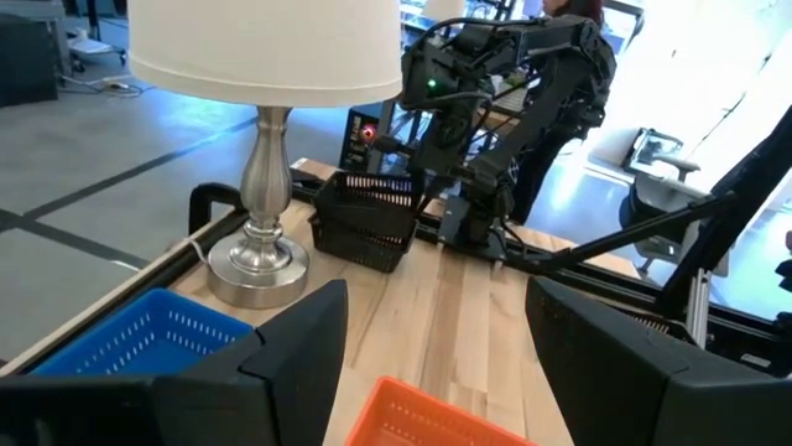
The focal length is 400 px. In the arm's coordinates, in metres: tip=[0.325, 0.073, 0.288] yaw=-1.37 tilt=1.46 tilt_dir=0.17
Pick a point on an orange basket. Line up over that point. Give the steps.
Orange basket: pixel (405, 419)
Going straight down, the gripper lands: below the image
Gap right in the image ~ 0.058 m
Gap up in the image ~ 0.163 m
Image right, in the arm's axes = (cos(yaw), sin(yaw)) = (cos(-1.37), sin(-1.37)) = (0.199, -0.980)
Image up, in the arm's axes = (-sin(yaw), cos(yaw)) = (0.980, 0.199)
Move = gap right * image right + gap up * image up = 0.058 * (0.199, -0.980) + 0.163 * (0.980, 0.199) = (0.171, -0.024) m
Target = tip + move = (0.325, 0.073) + (0.171, -0.024) = (0.496, 0.049) m
Distance to move = sqrt(0.171**2 + (-0.024)**2) = 0.173 m
Lined up before the move (within 0.02 m)? 0.173 >= 0.02, so no
